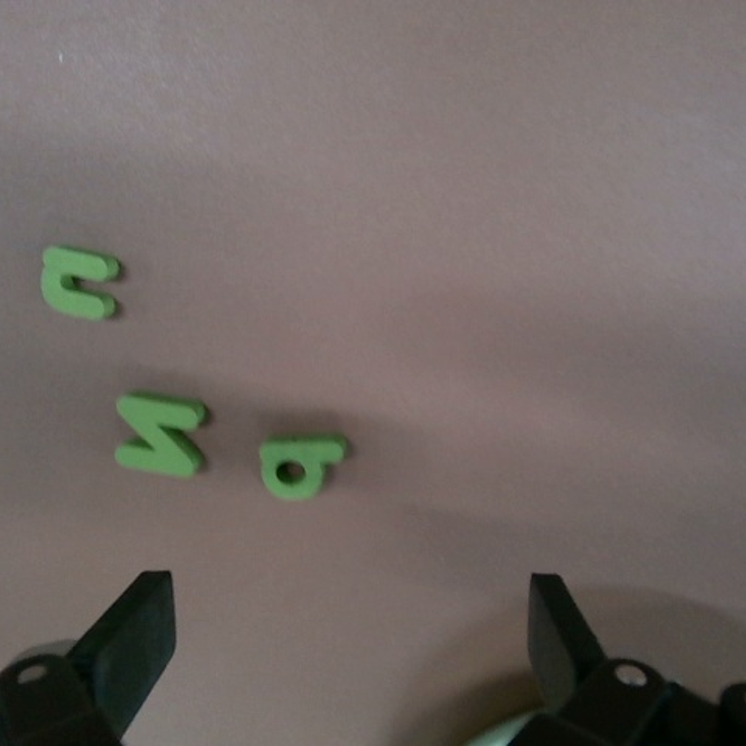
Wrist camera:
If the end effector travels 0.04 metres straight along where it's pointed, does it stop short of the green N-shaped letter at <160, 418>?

yes

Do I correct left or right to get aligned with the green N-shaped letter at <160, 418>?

left

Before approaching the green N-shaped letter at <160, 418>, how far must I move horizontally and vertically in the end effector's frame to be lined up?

0.076 metres left and 0.041 metres up

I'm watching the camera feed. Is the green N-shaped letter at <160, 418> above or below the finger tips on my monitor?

above

